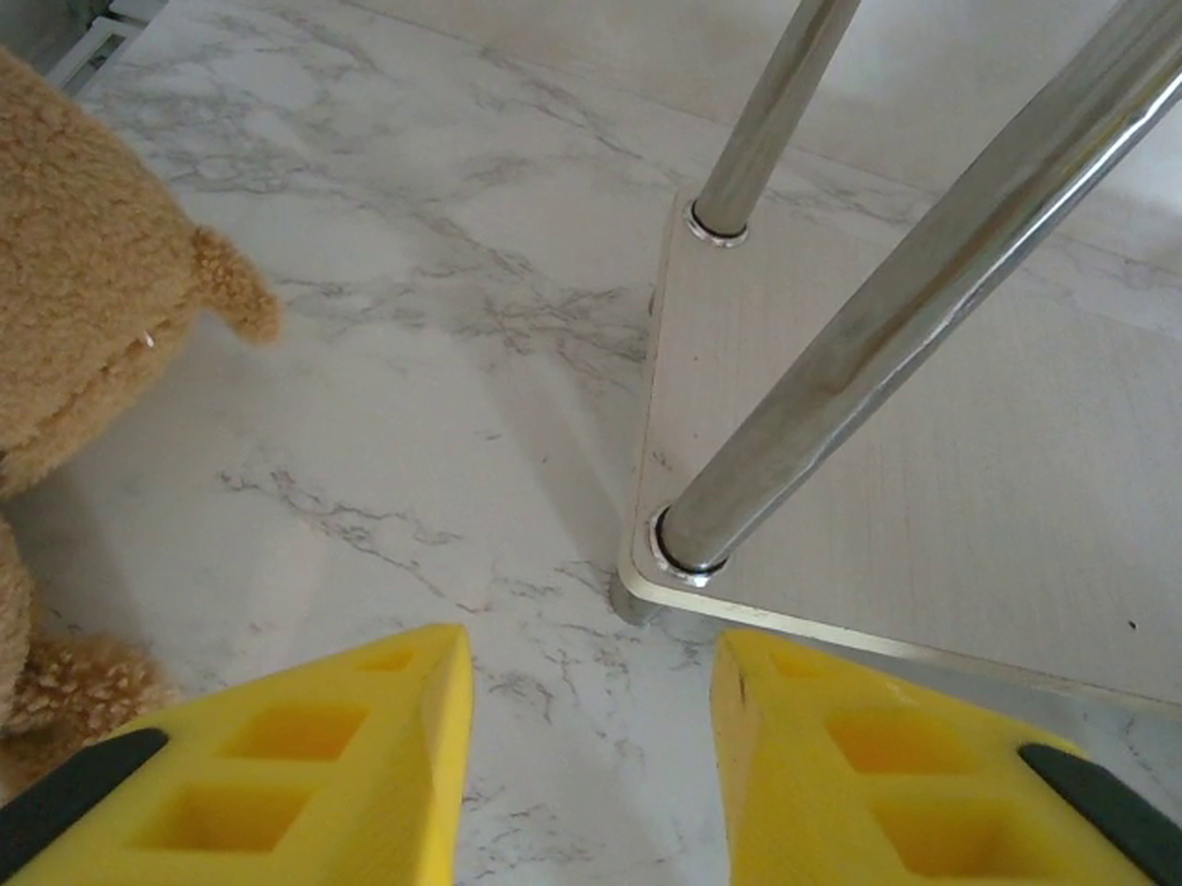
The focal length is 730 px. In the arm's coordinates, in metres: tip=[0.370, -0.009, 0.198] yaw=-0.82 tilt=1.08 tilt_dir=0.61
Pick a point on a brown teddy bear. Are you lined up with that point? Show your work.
Brown teddy bear: pixel (108, 275)
Spot straight below the gripper: (459, 793)
Error right in the picture ≈ -0.133 m
Error up in the picture ≈ 0.135 m
Picture right, in the arm's axes = (cos(yaw), sin(yaw)) = (cos(-0.82), sin(-0.82)) = (0.682, -0.731)
Picture up, in the arm's axes = (-sin(yaw), cos(yaw)) = (0.731, 0.682)
Move = error right × picture right + error up × picture up = -0.133 × (0.682, -0.731) + 0.135 × (0.731, 0.682) = (0.008, 0.189) m
Goal = tip + move = (0.370, -0.009) + (0.008, 0.189) = (0.378, 0.180) m
Distance to move = √(0.008² + 0.189²) = 0.189 m
Lined up (within 0.02 m)? 0.189 ≥ 0.02, so no
